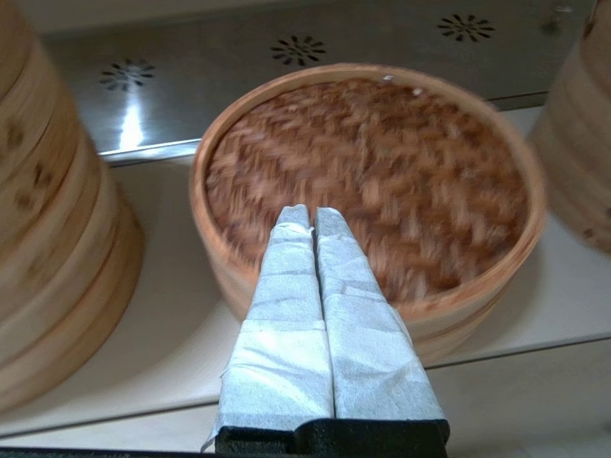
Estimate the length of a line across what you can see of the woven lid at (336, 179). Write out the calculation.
True size ≈ 24.5 cm
Opposite edges: (213, 151), (525, 222)
Size in pixels = √((525 - 213)² + (222 - 151)²) = 320 px
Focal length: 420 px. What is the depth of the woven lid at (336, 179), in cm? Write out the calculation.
Distance from the camera = focal length × true size / size in pixels = 420 × 24.5 / 320 = 32.2 cm
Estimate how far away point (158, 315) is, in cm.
38.7
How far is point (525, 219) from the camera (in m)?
0.296
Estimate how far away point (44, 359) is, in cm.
32.4
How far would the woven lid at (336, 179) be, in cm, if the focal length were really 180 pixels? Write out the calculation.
Distance from the camera = focal length × true size / size in pixels = 180 × 24.5 / 320 = 13.8 cm
